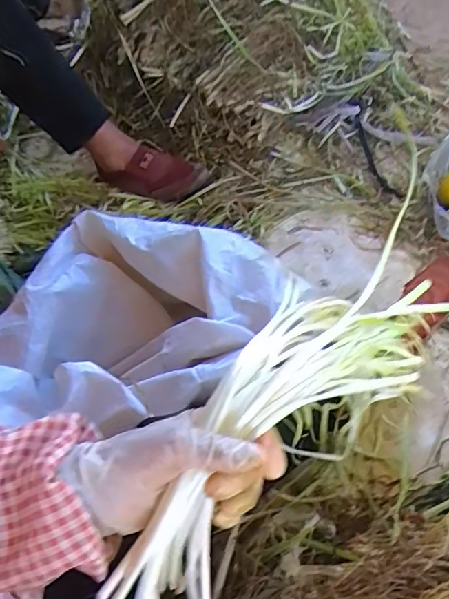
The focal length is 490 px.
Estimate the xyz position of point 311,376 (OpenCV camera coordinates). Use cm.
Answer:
(6.0, 5.3, 32.9)

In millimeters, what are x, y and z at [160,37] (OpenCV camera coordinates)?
(-119, -503, 1022)

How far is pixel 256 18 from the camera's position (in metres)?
1.010

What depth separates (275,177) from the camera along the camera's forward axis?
988 mm

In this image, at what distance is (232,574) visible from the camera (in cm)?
52.5

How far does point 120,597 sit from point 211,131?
92.2 cm

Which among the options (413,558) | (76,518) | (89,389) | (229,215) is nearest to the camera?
(76,518)

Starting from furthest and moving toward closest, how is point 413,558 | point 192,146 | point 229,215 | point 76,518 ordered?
point 192,146, point 229,215, point 413,558, point 76,518

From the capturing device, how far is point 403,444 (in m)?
0.647

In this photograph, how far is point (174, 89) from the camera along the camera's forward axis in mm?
1028

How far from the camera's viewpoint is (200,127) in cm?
105.0

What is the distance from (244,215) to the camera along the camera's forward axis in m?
0.942

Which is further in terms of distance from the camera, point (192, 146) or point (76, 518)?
point (192, 146)

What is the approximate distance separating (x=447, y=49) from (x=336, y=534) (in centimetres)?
122.8

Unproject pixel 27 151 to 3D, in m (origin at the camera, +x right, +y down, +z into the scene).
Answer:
(-0.415, -0.311, 1.137)

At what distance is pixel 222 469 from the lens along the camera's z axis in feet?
0.975

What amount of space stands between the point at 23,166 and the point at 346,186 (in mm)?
688

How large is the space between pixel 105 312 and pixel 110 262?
0.082m

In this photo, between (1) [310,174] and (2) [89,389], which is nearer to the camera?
(2) [89,389]

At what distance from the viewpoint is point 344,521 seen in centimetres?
59.4

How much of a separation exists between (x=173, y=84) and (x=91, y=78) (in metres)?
0.216

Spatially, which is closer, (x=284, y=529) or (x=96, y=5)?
(x=284, y=529)

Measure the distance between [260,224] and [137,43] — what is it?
0.434 meters
